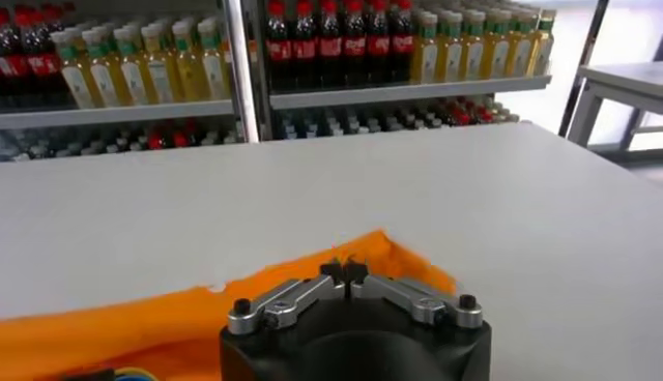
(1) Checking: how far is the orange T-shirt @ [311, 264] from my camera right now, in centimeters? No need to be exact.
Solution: about 29 cm
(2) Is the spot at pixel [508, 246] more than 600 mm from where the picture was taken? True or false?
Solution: false
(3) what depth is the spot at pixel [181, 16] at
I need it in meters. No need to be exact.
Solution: about 1.09 m
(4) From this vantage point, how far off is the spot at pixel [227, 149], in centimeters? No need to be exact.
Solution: about 49 cm
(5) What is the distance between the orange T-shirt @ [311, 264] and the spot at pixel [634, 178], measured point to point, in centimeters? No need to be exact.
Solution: about 39 cm
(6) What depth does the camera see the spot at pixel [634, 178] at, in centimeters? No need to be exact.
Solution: about 39 cm
